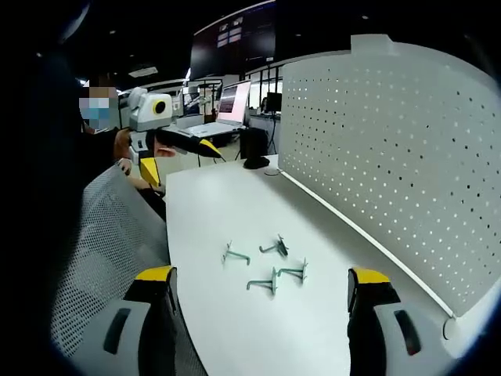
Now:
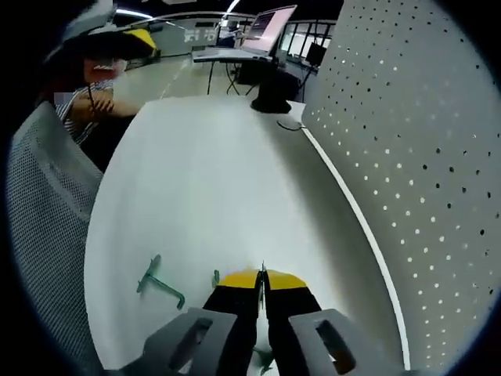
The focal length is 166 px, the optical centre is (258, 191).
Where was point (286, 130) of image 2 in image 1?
[272, 176]
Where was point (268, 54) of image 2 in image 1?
[242, 124]
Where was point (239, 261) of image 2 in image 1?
[272, 238]
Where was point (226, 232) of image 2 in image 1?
[260, 229]
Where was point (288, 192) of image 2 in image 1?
[284, 206]
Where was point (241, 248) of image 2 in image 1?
[270, 233]
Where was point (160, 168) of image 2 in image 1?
[209, 211]
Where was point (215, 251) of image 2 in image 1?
[258, 237]
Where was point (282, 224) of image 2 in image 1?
[286, 219]
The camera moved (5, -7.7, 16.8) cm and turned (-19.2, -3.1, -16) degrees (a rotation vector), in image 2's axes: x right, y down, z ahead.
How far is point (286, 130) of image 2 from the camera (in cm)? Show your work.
In image 1: (272, 176)
Lens distortion: small
With the camera's turn undone = (272, 176) rotated by (19.2, 3.1, 16) degrees = (295, 123)
Disparity in x = 295 - 286 = 9 px, too small to triangulate
Depth ≈ 32.5 cm
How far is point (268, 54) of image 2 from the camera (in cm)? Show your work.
In image 1: (242, 124)
Lens distortion: too large to triangulate
Depth ≈ 41.5 cm
